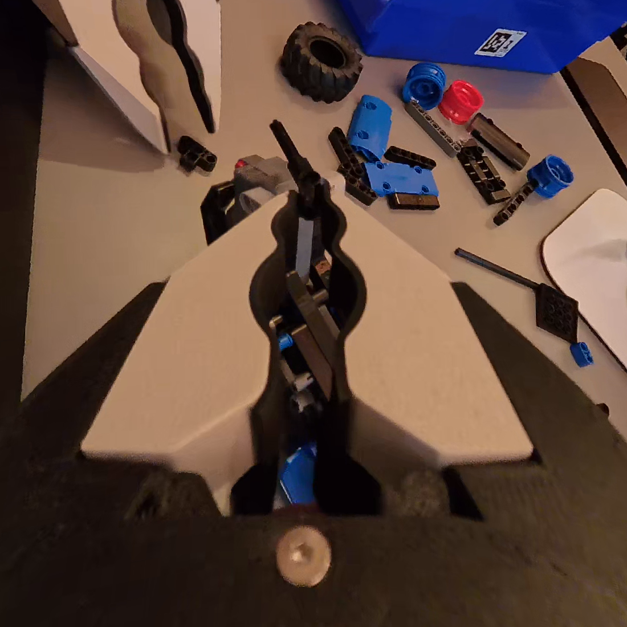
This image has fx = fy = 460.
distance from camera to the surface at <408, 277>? 9.6 centimeters
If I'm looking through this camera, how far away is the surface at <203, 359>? 7.9 centimeters
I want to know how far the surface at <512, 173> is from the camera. 36.8 centimeters
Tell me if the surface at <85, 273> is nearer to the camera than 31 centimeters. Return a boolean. True
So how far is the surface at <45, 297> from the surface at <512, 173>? 34.6 centimeters
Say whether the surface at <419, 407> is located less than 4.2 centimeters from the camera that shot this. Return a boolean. False
